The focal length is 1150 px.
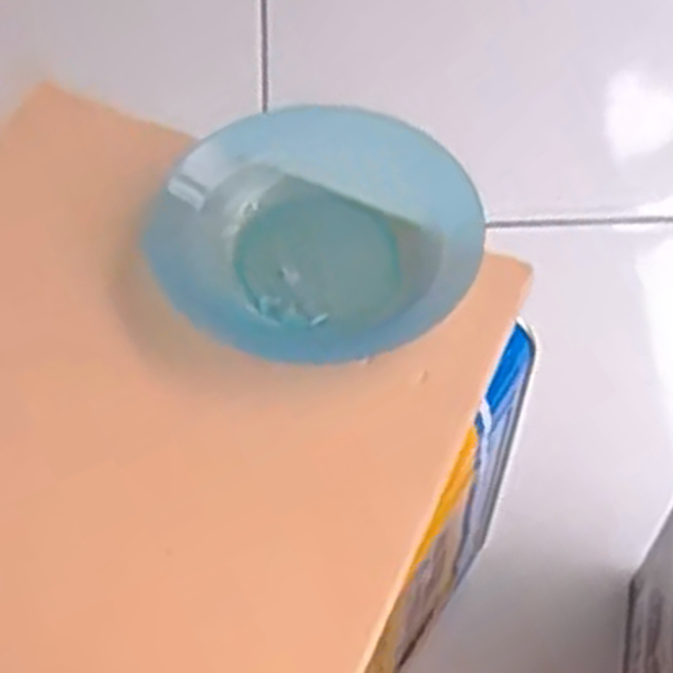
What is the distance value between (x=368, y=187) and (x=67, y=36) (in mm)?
798

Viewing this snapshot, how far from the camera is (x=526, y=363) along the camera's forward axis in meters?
0.490

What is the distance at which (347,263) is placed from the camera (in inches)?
18.55

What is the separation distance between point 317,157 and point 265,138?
0.024 meters

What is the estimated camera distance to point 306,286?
0.466 meters

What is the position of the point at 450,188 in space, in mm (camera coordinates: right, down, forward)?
(47, -61, 474)

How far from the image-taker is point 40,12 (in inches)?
45.26

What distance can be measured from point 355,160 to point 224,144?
55 millimetres

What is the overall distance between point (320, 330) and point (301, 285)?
26 millimetres

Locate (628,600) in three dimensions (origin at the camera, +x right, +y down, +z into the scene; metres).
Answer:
(0.160, 0.145, 0.633)

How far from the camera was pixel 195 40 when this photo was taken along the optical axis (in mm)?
1253

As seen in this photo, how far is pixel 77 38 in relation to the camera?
3.910 feet

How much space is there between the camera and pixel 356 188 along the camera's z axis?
0.485 metres

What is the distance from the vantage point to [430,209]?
47.8cm

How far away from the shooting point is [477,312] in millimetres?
438

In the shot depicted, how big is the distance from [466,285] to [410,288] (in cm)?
2.3

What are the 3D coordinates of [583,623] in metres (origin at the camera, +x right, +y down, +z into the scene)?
(0.136, 0.157, 0.634)
